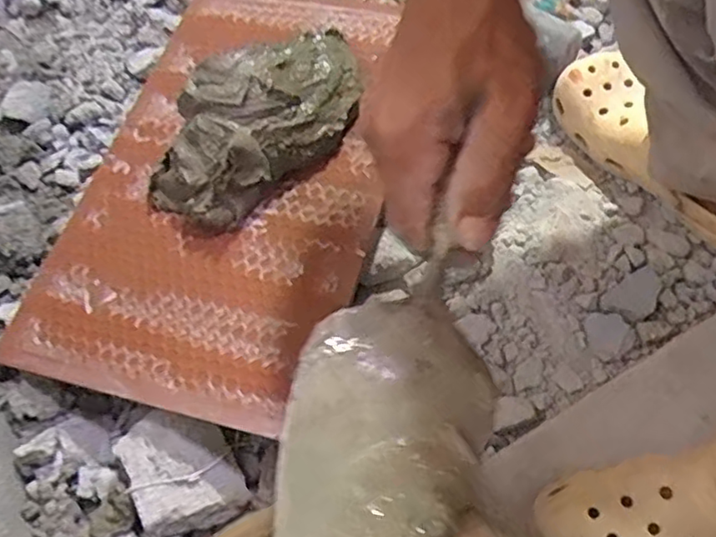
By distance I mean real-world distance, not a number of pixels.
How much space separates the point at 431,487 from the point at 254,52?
0.350 m

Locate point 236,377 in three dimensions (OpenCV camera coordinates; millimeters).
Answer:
(-83, 75, 433)

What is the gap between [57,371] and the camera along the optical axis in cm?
45.2

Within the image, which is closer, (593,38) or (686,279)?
(686,279)

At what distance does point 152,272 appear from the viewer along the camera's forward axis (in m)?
0.483

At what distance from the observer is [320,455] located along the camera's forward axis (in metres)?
0.265

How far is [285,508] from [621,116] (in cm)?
46.0

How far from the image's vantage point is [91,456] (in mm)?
467

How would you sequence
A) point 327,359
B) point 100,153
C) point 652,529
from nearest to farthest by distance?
point 327,359
point 652,529
point 100,153

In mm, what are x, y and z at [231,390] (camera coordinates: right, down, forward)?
(-86, 83, 428)

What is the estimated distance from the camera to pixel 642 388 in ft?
1.530

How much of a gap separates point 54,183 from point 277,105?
0.271m

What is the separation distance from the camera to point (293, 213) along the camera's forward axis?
1.617 feet

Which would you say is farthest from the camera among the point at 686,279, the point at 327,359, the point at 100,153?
the point at 100,153

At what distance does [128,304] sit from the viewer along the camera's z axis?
47.4cm

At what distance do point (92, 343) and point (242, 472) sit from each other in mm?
142

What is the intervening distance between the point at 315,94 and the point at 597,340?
0.292m

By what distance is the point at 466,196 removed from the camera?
272 millimetres

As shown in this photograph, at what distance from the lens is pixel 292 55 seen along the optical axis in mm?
489

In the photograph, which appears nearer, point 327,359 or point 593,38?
point 327,359

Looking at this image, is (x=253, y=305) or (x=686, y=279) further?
(x=686, y=279)

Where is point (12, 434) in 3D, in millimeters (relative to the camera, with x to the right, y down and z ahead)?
(-249, 120, 461)

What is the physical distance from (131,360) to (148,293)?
0.051 metres
